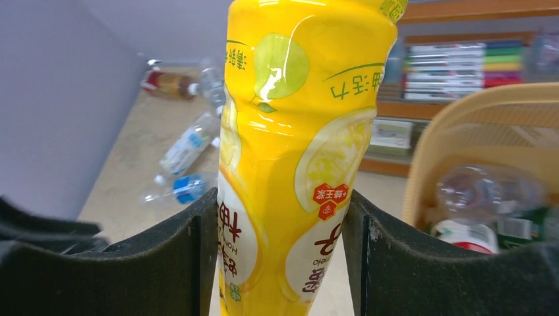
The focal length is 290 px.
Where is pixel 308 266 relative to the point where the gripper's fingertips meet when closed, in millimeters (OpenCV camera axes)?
(11, 28, -31)

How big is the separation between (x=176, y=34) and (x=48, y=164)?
475mm

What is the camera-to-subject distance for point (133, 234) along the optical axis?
2.249 feet

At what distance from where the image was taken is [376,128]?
1.705 ft

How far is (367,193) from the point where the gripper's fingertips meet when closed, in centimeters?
41.8

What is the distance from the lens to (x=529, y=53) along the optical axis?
35.8 centimetres

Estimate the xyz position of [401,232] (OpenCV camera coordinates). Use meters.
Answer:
(0.035, 0.021, 0.086)

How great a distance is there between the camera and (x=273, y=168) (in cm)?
9.7

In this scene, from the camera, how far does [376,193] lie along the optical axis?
530mm

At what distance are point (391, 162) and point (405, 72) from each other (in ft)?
0.557

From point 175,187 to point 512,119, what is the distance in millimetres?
579

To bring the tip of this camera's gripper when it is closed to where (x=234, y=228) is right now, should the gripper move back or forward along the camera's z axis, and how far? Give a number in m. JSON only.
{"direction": "back", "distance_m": 0.037}

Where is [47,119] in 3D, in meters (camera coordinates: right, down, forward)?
(-0.603, -0.108, 0.712)

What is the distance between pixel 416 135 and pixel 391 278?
48.2 centimetres

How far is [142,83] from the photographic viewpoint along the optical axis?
78.9cm

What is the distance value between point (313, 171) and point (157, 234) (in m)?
0.053

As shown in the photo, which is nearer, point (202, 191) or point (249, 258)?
point (249, 258)

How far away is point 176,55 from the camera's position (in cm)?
85.9

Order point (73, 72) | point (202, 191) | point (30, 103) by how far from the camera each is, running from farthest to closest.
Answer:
point (73, 72) > point (30, 103) > point (202, 191)

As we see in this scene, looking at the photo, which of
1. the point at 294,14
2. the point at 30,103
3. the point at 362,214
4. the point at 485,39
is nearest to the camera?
the point at 294,14

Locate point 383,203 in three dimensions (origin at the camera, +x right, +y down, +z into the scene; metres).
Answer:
(0.180, 0.075, 0.520)

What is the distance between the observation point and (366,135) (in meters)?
0.104

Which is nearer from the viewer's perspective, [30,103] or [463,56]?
[463,56]

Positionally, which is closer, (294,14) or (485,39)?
(294,14)

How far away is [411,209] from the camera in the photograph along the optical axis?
22.7 cm

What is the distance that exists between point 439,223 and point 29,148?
88.2 cm

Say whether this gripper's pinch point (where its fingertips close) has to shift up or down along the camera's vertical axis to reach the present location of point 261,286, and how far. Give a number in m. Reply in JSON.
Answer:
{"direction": "down", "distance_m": 0.036}
